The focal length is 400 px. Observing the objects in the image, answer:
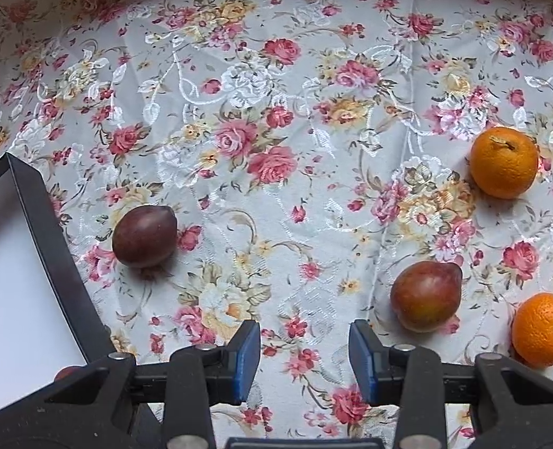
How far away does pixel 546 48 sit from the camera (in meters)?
0.24

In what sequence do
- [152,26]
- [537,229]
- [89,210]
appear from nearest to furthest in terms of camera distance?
[537,229], [89,210], [152,26]

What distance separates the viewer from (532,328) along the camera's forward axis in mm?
169

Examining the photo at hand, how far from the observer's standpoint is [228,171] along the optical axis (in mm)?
235

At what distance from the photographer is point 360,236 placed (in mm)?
218

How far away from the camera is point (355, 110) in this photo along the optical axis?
0.24m

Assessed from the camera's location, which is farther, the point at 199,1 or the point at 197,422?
the point at 199,1

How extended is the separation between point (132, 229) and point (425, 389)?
0.17 m

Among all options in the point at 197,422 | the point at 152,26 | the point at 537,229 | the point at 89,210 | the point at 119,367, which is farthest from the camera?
the point at 152,26

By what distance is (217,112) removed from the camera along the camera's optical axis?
0.25m

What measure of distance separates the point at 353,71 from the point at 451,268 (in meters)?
0.14

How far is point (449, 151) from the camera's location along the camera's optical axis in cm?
22.6

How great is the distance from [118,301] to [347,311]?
0.445 feet

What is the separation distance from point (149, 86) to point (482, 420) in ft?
0.91

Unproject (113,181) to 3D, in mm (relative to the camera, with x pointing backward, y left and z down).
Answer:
(-247, 109, -29)

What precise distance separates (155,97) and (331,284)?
0.17m

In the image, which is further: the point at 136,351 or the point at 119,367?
the point at 136,351

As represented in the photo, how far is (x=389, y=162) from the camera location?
22.7cm

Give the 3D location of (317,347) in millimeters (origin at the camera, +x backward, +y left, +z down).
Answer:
(-204, -21, 66)

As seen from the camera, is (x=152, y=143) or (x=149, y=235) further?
(x=152, y=143)

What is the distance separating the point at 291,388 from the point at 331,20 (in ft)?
0.82

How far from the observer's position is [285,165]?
23.5 centimetres

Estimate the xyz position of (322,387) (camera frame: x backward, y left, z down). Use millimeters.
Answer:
(-198, -24, 87)
